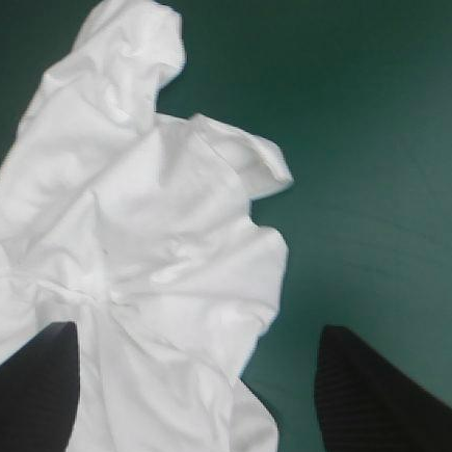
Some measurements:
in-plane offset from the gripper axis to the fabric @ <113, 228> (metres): left by 0.05, then down by 0.04
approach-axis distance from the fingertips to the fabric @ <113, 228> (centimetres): 20
